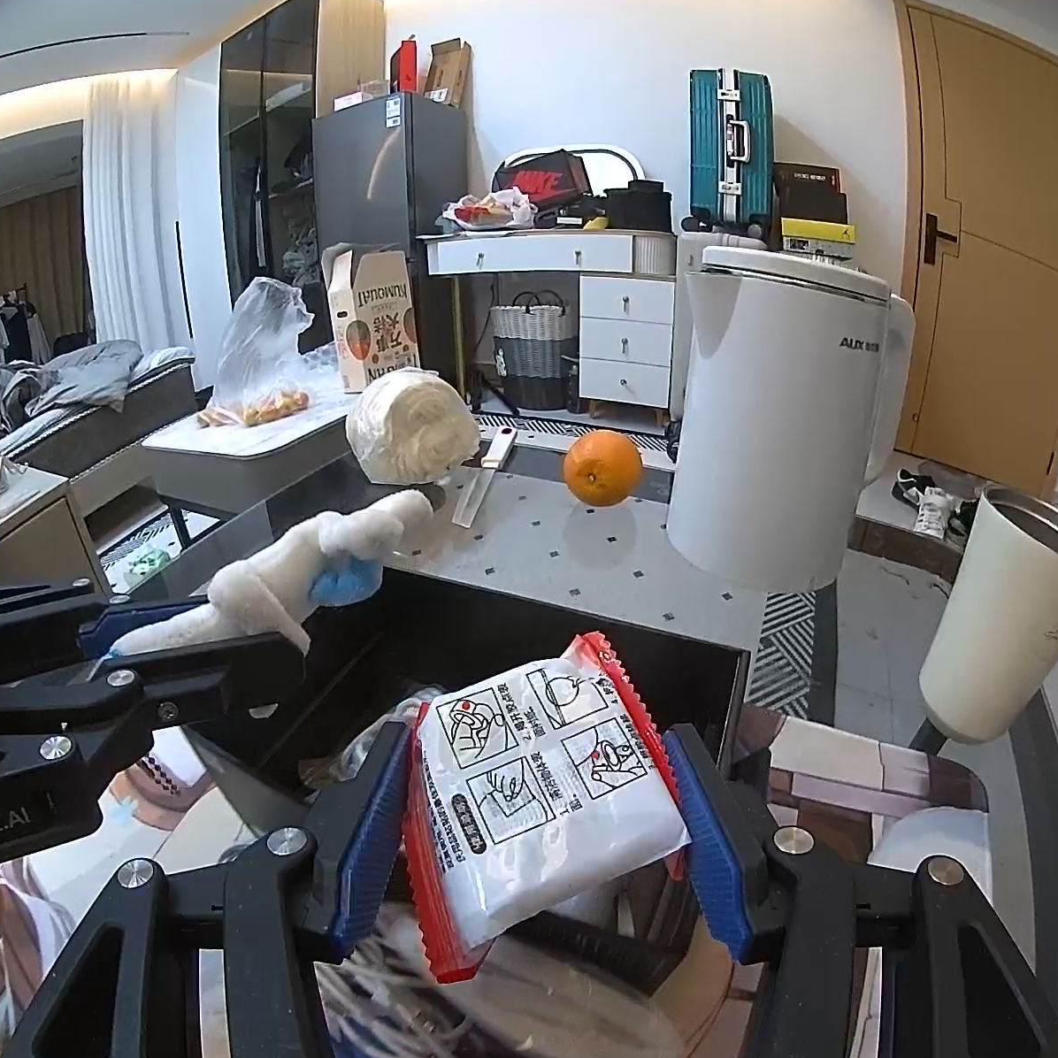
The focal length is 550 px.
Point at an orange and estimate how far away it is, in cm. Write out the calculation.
Position in the image: (602, 469)
Endpoints: (563, 468), (643, 468)
Span in the image = 643 − 563 = 80 px
Physical span ≈ 6.6 cm
Distance from the camera = focal length × physical span / span in the image = 550 × 6.6 / 80 = 45.4 cm
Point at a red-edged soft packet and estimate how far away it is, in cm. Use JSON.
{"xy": [549, 787], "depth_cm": 10.0}
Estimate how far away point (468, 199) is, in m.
1.74
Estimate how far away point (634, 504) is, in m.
0.46
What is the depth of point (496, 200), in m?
1.68
